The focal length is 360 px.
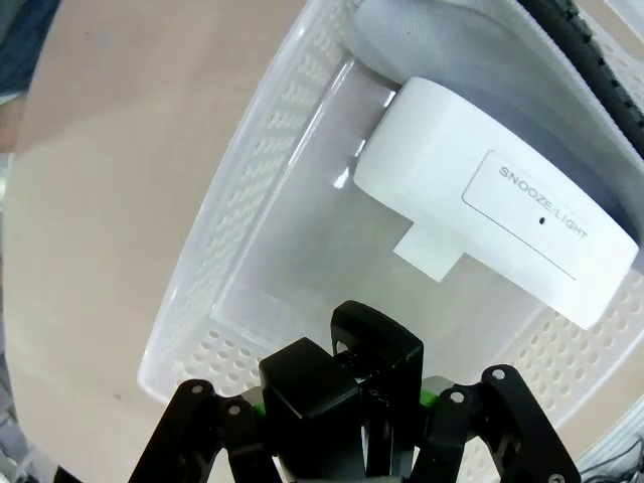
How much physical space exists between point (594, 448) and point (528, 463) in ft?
1.079

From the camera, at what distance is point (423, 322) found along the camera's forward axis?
8.95 inches

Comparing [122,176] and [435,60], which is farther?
[122,176]

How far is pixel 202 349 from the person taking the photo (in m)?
0.214

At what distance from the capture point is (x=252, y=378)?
21.7 centimetres

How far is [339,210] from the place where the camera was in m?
0.205

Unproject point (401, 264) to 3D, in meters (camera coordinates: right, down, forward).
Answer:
(0.043, 0.002, 0.214)

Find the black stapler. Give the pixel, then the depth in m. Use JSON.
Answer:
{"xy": [319, 395], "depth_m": 0.097}

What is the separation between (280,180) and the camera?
0.197 m

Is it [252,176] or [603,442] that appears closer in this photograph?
[252,176]

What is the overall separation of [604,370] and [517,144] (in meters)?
0.130

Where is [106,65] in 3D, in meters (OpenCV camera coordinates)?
(-0.146, -0.127, 0.182)

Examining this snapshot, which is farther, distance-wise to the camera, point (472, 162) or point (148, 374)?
point (148, 374)

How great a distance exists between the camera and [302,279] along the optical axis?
0.732ft

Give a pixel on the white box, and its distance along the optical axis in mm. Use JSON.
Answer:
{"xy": [494, 210], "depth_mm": 126}

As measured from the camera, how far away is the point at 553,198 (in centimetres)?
12.0

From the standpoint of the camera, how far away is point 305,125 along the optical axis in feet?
0.603

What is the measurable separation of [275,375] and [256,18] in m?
0.184

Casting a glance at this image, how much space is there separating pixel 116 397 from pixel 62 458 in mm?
249

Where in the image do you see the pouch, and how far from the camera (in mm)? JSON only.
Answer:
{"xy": [452, 51], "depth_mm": 112}
